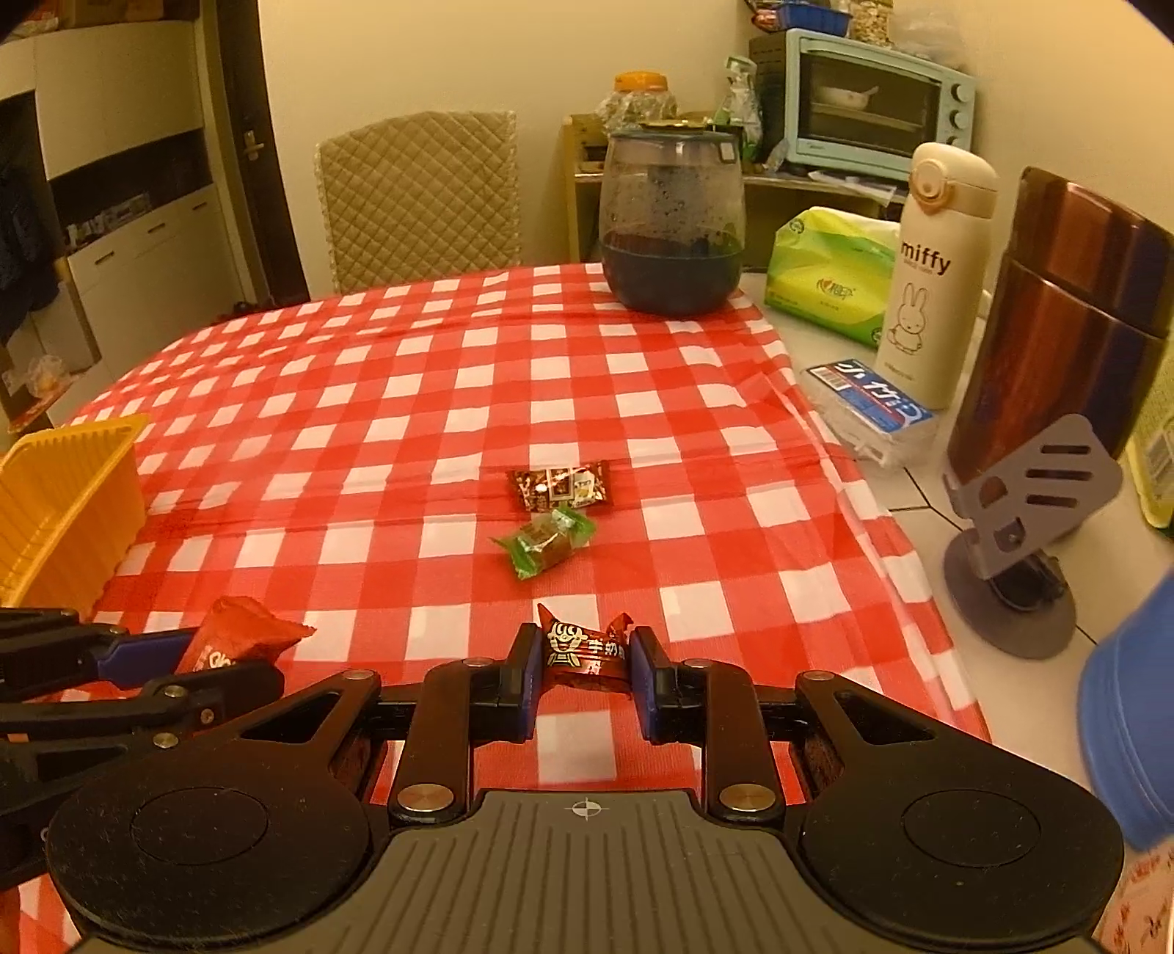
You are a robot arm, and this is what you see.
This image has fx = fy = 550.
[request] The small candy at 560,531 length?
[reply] Approx. 1.5 in
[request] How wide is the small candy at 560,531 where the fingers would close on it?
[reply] Approx. 0.9 in
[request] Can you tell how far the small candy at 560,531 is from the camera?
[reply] Approx. 9.7 in
